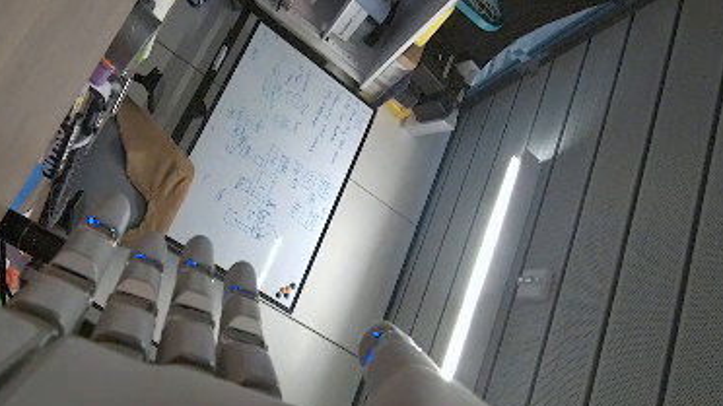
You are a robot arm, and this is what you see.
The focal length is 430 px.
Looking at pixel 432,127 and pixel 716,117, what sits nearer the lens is pixel 716,117.
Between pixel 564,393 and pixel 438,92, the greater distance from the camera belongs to pixel 438,92.
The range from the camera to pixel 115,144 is 1.58 m.
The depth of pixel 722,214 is 1.55 m.
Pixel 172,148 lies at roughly 1.75 m from the camera.
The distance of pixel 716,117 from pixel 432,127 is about 1.40 m.
